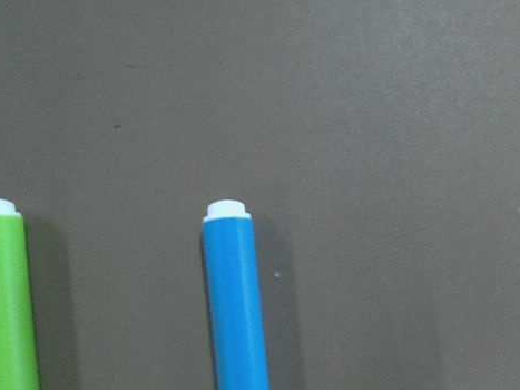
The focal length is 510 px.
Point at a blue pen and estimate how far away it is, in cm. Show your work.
Position in the image: (229, 244)
Endpoints: (217, 370), (265, 365)
Size in pixels = √((265 − 217)² + (370 − 365)²) = 48 px
Physical size ≈ 1.5 cm
Distance from the camera = focal length × physical size ÷ size in pixels = 510 × 1.5 ÷ 48 = 15.9 cm
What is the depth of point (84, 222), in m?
0.17
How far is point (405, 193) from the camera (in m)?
0.17
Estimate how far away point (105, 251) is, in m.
0.17
